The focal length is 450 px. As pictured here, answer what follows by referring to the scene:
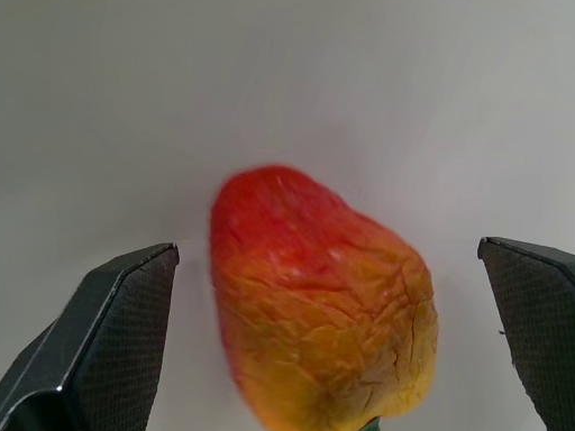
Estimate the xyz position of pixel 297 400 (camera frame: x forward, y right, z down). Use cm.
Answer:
(8.8, 0.2, 3.7)

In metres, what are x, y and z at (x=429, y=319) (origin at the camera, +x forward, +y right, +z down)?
(0.101, 0.033, 0.024)

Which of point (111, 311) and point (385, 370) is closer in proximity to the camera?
point (111, 311)

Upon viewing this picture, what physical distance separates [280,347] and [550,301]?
0.050 meters

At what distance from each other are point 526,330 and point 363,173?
0.226 ft

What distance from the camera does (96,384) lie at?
6.1cm

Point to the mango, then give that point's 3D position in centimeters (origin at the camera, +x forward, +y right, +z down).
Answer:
(321, 310), at (8.7, 0.7, 1.9)

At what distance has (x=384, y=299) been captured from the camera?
3.65 inches

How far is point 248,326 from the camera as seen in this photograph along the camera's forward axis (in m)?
0.091

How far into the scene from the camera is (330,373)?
85 mm

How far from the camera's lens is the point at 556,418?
0.240 feet

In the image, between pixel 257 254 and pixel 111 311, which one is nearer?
pixel 111 311

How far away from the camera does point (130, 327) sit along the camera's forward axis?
0.240ft

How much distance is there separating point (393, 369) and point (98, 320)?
0.061 m

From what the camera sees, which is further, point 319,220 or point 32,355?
point 319,220

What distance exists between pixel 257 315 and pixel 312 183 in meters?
0.038

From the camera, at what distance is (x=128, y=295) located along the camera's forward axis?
7.3 centimetres

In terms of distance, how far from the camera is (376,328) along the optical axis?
90 millimetres
